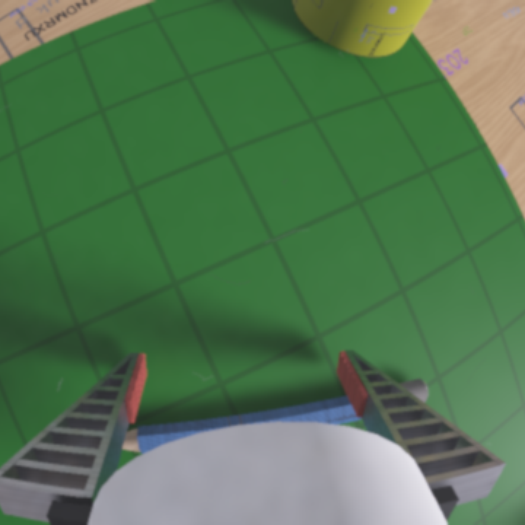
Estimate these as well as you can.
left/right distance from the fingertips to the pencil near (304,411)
Roughly 0.023 meters right for the pencil near (304,411).
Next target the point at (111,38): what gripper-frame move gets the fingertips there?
Roughly 0.062 meters left, 0.133 meters up and 0.075 meters forward.
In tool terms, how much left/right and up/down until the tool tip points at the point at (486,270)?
It needs 0.119 meters right and 0.027 meters up.
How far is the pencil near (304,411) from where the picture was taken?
About 0.141 meters from the camera.
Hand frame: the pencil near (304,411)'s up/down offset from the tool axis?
Go 0.015 meters down.
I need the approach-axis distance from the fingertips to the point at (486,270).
It's 0.026 meters.
